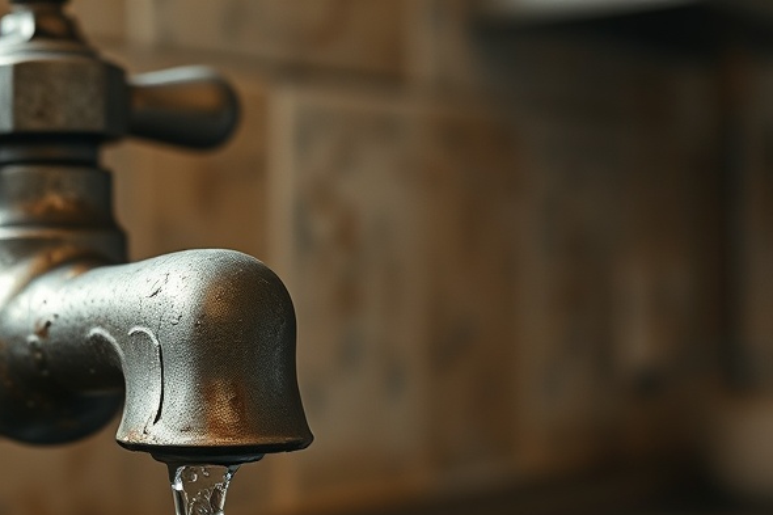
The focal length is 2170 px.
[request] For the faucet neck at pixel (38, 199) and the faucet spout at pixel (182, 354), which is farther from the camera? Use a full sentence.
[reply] Depth comparison of the faucet neck at pixel (38, 199) and the faucet spout at pixel (182, 354): the farther is the faucet neck.
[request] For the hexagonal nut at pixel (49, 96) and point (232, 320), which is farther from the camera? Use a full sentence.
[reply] Depth comparison of the hexagonal nut at pixel (49, 96) and point (232, 320): the farther is the hexagonal nut at pixel (49, 96).
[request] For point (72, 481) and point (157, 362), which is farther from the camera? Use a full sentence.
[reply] Depth comparison of point (72, 481) and point (157, 362): the farther is point (72, 481).
